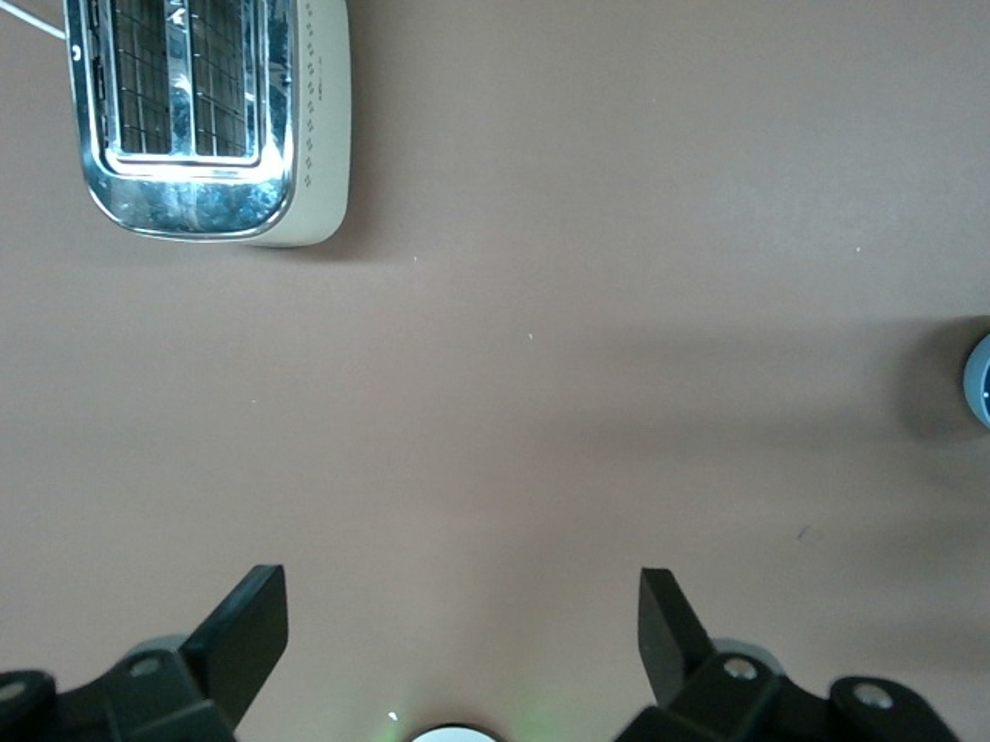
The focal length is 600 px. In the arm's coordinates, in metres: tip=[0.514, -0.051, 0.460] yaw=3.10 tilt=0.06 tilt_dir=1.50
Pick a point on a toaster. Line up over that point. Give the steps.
Toaster: at (214, 101)
Where the gripper would land: (490, 371)
Offset right in the picture ≈ -0.189 m
Offset up in the picture ≈ 0.222 m
Picture right, in the arm's axes = (cos(yaw), sin(yaw)) = (cos(3.10), sin(3.10)) = (-0.999, 0.042)
Picture up, in the arm's axes = (-sin(yaw), cos(yaw)) = (-0.042, -0.999)
Move = offset right × picture right + offset up × picture up = -0.189 × (-0.999, 0.042) + 0.222 × (-0.042, -0.999) = (0.179, -0.230) m
New position = tip + move = (0.514, -0.051) + (0.179, -0.230) = (0.693, -0.281) m
Distance to move = √(0.179² + (-0.230)²) = 0.291 m
Lined up already (within 0.02 m)? 0.291 ≥ 0.02, so no
